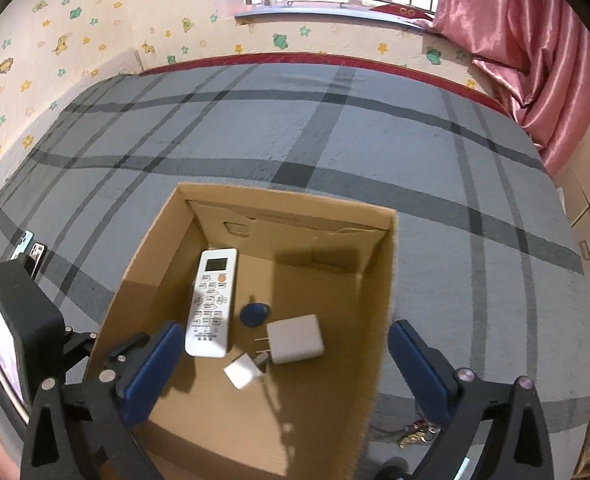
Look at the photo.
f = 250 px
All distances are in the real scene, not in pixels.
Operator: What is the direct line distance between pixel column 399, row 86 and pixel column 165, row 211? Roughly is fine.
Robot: ~69 cm.
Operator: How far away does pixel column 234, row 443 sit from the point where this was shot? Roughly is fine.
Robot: ~18 cm.
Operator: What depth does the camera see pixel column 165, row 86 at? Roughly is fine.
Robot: ~69 cm.
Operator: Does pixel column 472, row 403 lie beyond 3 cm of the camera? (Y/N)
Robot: Y.
